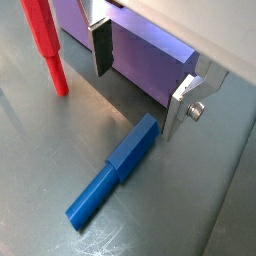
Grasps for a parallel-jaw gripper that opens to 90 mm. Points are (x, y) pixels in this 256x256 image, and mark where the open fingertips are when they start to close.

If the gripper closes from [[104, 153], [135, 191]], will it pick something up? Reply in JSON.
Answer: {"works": true}

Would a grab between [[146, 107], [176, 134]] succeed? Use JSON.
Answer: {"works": false, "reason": "misses"}

